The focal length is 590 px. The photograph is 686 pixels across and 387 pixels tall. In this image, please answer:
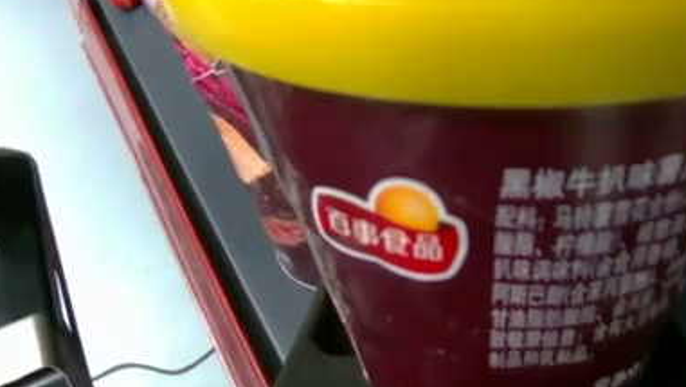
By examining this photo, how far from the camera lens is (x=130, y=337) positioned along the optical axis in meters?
1.324

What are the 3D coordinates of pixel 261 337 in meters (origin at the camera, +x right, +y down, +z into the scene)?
(-0.042, 0.077, 0.324)

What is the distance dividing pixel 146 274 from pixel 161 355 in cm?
20.6

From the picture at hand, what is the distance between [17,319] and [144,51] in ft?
0.768

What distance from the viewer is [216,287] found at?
1.146 ft

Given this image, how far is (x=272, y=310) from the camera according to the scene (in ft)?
1.075

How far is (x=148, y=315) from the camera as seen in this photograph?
133.9cm

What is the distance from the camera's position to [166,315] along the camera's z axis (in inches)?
52.05

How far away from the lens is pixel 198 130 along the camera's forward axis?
1.368ft

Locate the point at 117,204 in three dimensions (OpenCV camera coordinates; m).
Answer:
(-0.544, 0.027, 1.541)

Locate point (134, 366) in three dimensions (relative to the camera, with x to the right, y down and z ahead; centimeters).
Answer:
(-42.3, 35.7, 128.3)

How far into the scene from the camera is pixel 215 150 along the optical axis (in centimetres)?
40.4

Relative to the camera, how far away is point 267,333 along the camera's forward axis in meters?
0.324

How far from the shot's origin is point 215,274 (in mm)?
354
